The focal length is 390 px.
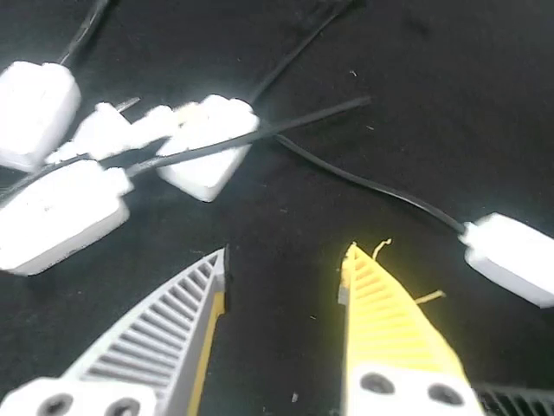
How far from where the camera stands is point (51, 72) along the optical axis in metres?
0.194

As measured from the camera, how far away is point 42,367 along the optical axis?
0.161 metres

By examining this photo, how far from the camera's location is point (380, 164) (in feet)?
0.760

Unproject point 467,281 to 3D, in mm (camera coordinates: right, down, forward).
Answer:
(106, 41, 210)

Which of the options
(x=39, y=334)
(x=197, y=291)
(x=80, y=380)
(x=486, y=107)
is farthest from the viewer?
(x=486, y=107)

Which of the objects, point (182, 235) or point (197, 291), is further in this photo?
point (182, 235)

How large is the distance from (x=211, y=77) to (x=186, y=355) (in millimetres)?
189

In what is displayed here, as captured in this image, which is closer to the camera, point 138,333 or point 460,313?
point 138,333

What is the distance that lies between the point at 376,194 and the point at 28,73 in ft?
0.625

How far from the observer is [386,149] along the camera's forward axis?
0.777 ft

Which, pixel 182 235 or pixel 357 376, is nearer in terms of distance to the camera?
pixel 357 376

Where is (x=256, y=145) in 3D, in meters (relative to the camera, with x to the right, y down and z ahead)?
(-0.006, -0.033, 0.223)

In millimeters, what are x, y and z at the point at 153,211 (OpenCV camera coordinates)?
(-56, 5, 196)

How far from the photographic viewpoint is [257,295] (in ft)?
0.617

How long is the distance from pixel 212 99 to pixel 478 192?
0.538 ft

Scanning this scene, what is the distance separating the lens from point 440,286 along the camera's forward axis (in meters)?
0.206

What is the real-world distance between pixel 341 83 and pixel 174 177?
0.422ft

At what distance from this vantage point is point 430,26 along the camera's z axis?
29.1 cm

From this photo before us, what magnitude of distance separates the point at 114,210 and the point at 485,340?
188 mm

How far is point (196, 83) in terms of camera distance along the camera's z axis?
0.768 feet

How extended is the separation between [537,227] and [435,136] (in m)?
0.079

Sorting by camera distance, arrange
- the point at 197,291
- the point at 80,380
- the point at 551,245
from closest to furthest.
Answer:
the point at 80,380
the point at 197,291
the point at 551,245

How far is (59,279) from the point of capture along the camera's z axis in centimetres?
17.6
